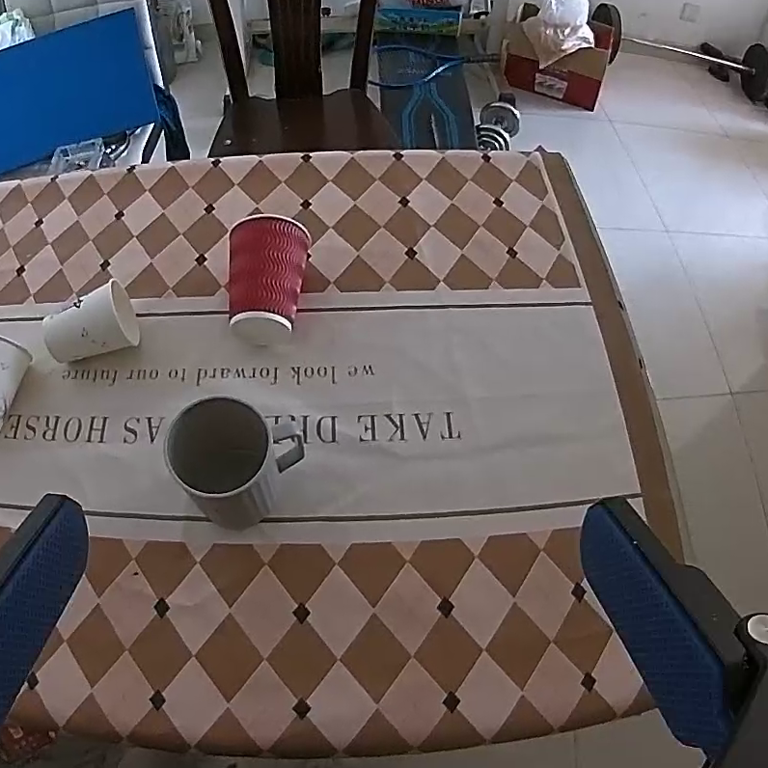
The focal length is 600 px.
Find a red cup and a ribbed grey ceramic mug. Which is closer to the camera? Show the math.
Red cup: pixel (269, 247), depth ≈ 60.2 cm
Ribbed grey ceramic mug: pixel (221, 448), depth ≈ 50.0 cm
Depths: 50.0 < 60.2
Closer to the camera: ribbed grey ceramic mug
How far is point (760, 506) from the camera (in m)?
1.178
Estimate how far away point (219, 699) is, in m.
0.425
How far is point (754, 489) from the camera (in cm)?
120.3
